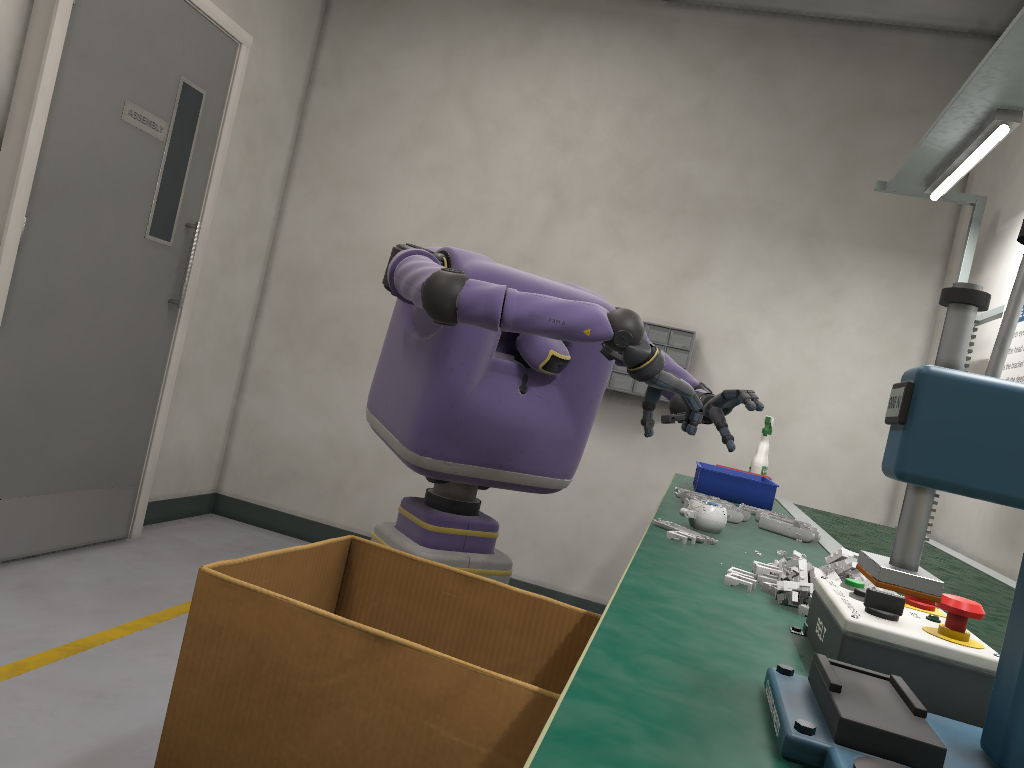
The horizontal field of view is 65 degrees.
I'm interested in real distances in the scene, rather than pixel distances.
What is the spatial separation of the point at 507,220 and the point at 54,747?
2.612m

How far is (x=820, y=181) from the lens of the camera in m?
3.287

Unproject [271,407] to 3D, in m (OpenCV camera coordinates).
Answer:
(-1.147, 0.112, 3.811)

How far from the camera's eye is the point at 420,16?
3732 millimetres

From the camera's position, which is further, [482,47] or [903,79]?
[482,47]

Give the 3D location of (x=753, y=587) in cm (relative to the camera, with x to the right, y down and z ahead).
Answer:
(31.0, 26.1, 102.5)

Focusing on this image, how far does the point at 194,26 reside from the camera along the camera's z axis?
2.884m

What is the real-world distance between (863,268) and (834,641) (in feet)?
9.397

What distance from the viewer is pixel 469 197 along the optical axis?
3.633 meters

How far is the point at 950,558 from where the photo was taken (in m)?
2.037

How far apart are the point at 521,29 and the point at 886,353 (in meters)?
2.119

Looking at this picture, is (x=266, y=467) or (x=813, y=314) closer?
(x=813, y=314)

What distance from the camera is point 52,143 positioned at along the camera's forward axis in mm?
2417

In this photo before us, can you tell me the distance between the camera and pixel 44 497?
2691 millimetres

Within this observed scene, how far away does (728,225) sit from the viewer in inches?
132.42

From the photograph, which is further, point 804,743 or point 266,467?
point 266,467

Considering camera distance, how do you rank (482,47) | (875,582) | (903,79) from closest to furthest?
1. (875,582)
2. (903,79)
3. (482,47)

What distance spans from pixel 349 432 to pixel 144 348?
101.2cm

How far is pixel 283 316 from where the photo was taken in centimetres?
382.0

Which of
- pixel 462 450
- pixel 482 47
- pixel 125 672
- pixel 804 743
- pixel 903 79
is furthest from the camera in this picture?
pixel 482 47

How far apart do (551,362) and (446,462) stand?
0.289 metres

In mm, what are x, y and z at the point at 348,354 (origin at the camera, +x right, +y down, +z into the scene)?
(-764, -138, 3733)

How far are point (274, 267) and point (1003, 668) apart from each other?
369.9 cm
